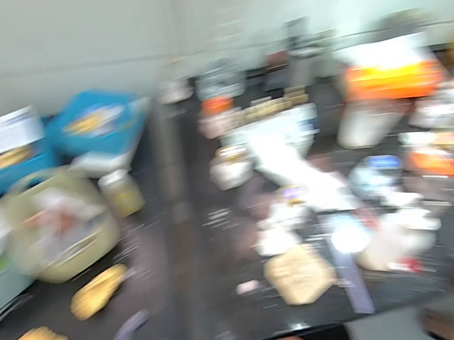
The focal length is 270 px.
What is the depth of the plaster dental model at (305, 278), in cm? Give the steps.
Opposite edges: (275, 255), (315, 301)
Physical size ≈ 8.4 cm
Size in pixels = √((315 - 275)² + (301 - 255)²) = 61 px
Depth = focal length · physical size / size in pixels = 270 · 8.4 / 61 = 37.2 cm
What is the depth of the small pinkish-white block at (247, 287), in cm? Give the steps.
Opposite edges: (236, 290), (259, 283)
Physical size ≈ 3.2 cm
Size in pixels = √((259 - 236)² + (290 - 283)²) = 24 px
Depth = focal length · physical size / size in pixels = 270 · 3.2 / 24 = 36.0 cm
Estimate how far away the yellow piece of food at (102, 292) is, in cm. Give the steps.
Opposite edges: (72, 312), (126, 268)
Physical size ≈ 10.8 cm
Size in pixels = √((126 - 72)² + (312 - 268)²) = 70 px
Depth = focal length · physical size / size in pixels = 270 · 10.8 / 70 = 41.7 cm
